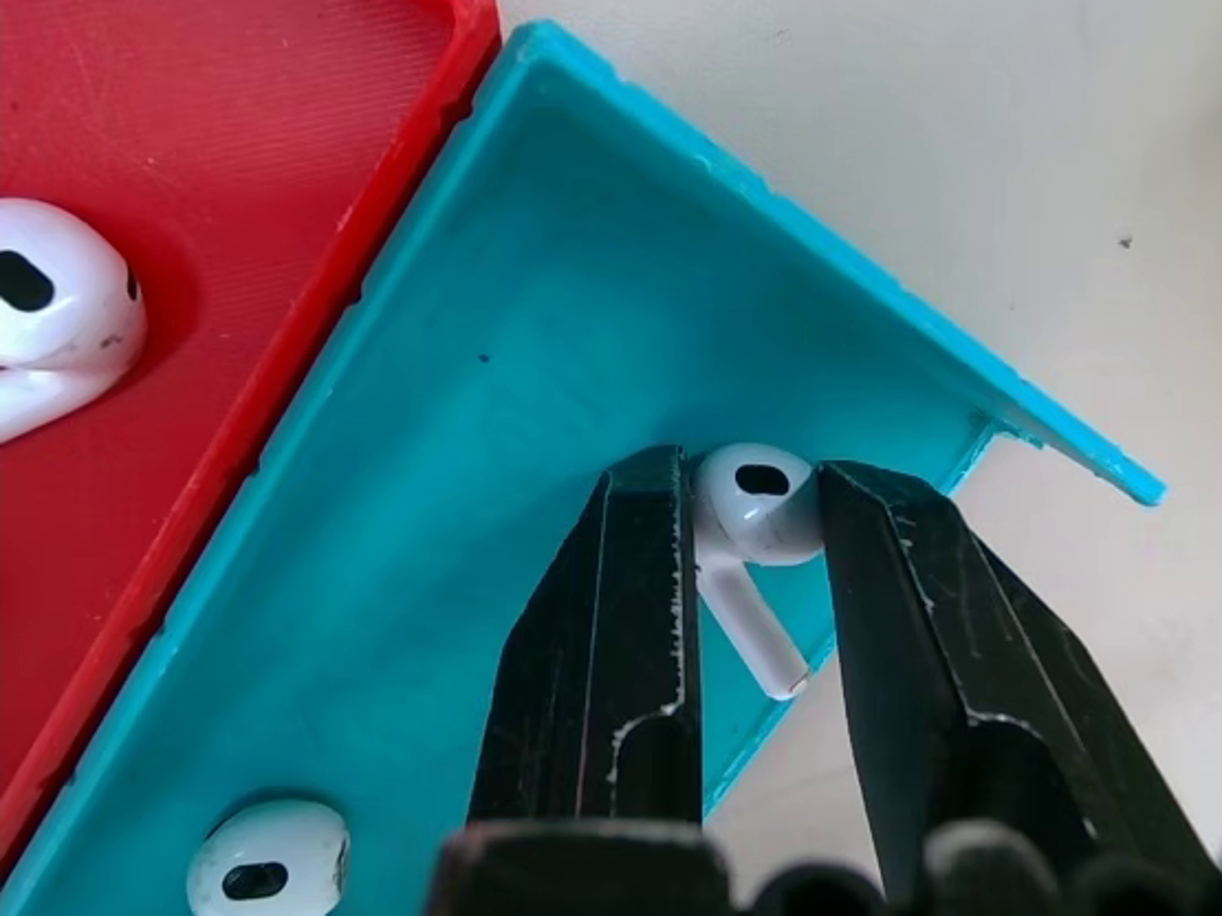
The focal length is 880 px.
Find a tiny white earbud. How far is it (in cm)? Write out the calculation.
Location: (267, 875)
Edges: (206, 840), (331, 910)
Size in pixels = sqrt((331 - 206)**2 + (910 - 840)**2) = 143 px
True size ~ 1.7 cm
Distance from the camera = focal length * true size / size in pixels = 880 * 1.7 / 143 = 10.5 cm
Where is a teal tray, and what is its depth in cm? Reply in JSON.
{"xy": [595, 291], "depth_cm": 9.5}
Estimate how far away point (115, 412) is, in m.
0.087
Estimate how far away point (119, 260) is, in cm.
8.1
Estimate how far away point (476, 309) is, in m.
0.092
